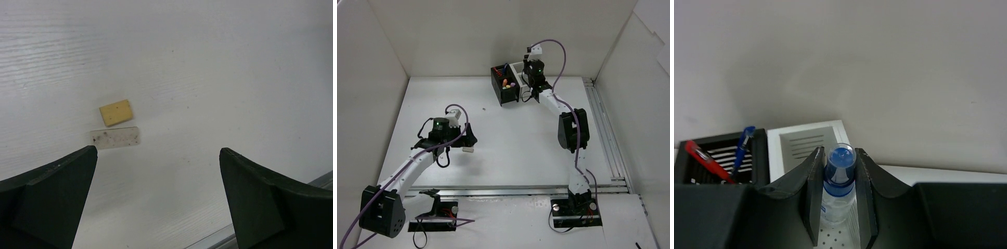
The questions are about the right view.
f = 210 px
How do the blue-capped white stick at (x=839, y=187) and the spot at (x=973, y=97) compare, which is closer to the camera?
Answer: The blue-capped white stick at (x=839, y=187).
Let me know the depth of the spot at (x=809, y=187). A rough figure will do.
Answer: 8cm.
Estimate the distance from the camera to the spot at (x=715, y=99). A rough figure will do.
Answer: 30cm.
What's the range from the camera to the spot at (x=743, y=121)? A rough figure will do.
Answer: 34cm.
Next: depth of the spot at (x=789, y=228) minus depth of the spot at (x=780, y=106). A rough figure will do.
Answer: -25cm.
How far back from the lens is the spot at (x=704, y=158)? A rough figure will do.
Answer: 26cm.
